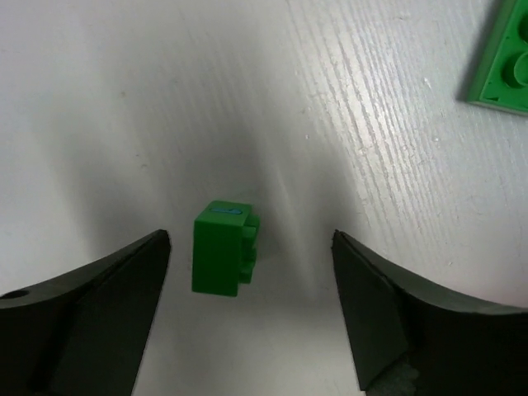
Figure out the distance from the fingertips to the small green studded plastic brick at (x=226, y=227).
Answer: 27 millimeters.
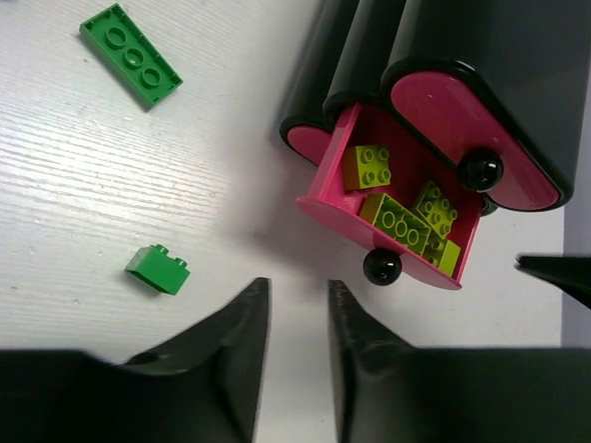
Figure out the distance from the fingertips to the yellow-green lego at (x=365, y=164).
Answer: 169 millimeters.
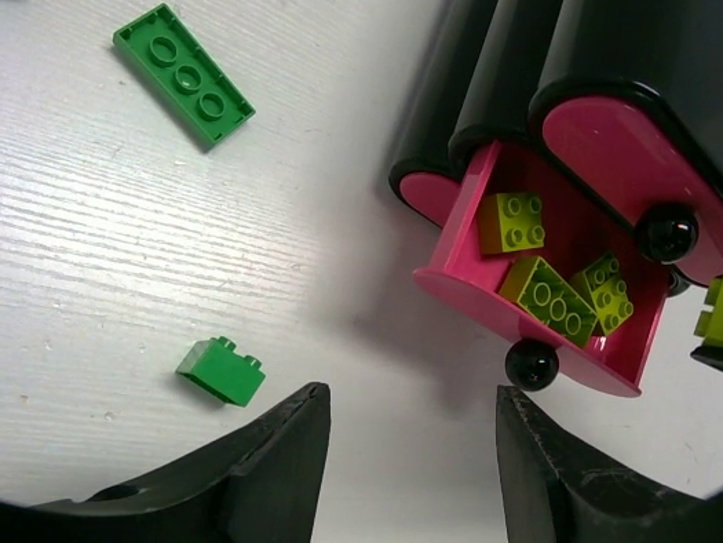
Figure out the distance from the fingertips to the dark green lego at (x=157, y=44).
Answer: 240 millimeters.
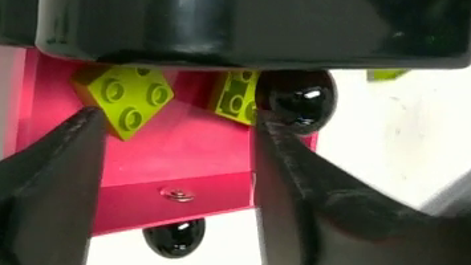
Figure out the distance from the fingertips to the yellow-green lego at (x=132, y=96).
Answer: 76 millimeters.
